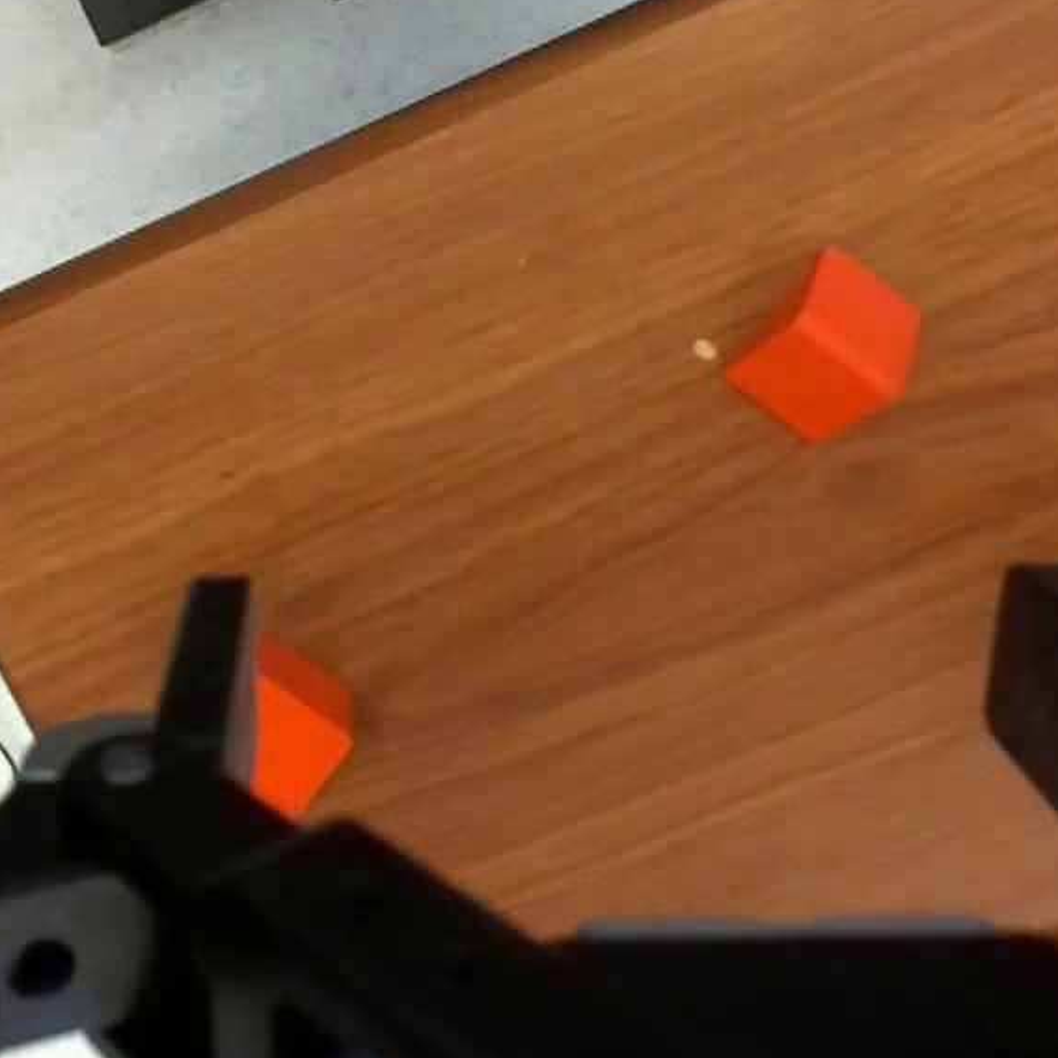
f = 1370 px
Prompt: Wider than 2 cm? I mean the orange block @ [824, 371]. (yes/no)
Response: yes

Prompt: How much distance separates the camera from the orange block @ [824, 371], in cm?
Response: 30.7

